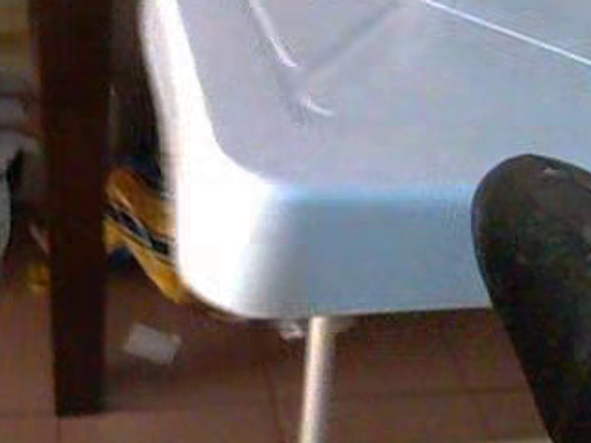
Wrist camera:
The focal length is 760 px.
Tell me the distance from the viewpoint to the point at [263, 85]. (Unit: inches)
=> about 8.4 in
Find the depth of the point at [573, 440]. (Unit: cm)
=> about 8.2 cm
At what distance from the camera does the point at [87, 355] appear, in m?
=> about 0.862 m
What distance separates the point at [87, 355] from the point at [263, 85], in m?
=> about 0.717 m
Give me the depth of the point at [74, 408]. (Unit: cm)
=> about 92.2 cm
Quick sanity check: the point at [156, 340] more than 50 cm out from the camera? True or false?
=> true
